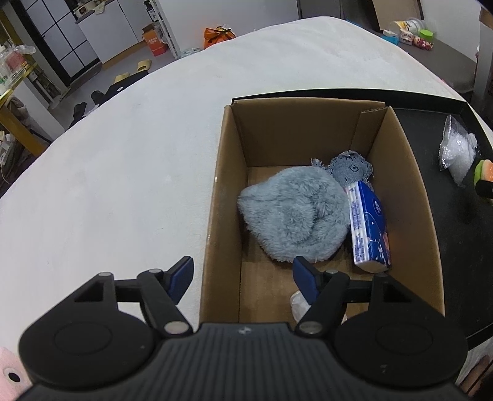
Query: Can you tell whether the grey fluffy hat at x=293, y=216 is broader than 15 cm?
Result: No
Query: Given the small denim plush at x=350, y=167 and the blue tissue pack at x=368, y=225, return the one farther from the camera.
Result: The small denim plush
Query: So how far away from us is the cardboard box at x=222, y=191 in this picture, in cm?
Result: 15.9 cm
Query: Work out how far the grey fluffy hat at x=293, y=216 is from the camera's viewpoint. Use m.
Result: 0.163 m
